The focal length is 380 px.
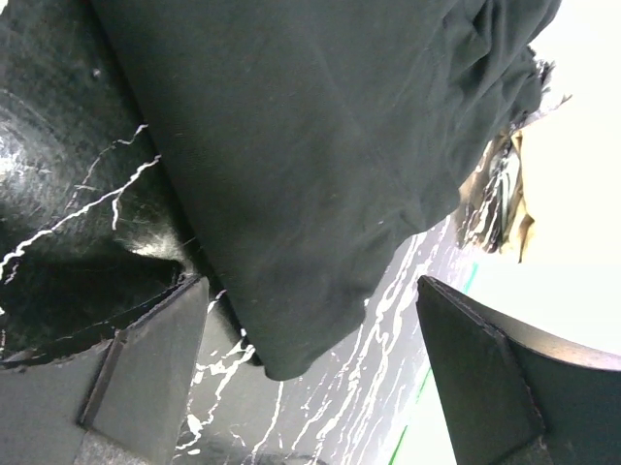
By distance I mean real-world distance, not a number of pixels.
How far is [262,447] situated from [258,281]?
124 millimetres

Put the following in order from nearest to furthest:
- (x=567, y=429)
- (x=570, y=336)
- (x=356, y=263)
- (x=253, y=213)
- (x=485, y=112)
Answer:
1. (x=567, y=429)
2. (x=253, y=213)
3. (x=356, y=263)
4. (x=485, y=112)
5. (x=570, y=336)

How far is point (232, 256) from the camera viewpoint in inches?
6.05

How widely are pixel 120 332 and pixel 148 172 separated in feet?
0.202

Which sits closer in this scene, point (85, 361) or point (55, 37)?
point (85, 361)

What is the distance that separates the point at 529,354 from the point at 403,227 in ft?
0.657

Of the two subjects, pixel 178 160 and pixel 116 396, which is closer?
pixel 116 396

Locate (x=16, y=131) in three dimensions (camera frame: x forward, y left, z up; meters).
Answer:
(0.100, 0.080, 0.028)

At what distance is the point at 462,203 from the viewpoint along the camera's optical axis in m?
0.400

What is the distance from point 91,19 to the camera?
0.107 meters

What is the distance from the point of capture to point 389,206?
0.230m

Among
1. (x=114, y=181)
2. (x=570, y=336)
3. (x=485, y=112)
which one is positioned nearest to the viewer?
(x=114, y=181)

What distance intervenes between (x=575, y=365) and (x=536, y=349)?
0.016m

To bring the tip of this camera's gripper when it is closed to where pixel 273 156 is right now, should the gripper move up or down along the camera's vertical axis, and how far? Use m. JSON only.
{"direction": "up", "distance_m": 0.050}

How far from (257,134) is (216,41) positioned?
0.033 m

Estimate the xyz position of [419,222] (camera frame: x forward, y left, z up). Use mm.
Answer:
(284, -79, 11)

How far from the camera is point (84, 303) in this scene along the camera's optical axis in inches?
4.94

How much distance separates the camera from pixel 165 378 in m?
0.108

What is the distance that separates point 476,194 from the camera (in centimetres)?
43.2

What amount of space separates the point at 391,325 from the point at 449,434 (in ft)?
0.728

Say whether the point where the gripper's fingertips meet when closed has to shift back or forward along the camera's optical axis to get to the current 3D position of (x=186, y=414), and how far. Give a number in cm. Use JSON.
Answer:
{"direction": "forward", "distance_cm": 2.4}

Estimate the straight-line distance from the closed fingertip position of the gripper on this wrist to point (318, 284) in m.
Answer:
0.052

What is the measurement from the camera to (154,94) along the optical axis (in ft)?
0.383

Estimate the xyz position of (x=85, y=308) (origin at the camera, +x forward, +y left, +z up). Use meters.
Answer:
(0.126, 0.077, -0.024)

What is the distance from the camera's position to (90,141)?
11.5 cm

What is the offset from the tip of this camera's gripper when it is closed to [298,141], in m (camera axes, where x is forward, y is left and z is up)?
(0.005, 0.005, 0.058)

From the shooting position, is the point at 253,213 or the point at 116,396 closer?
the point at 116,396
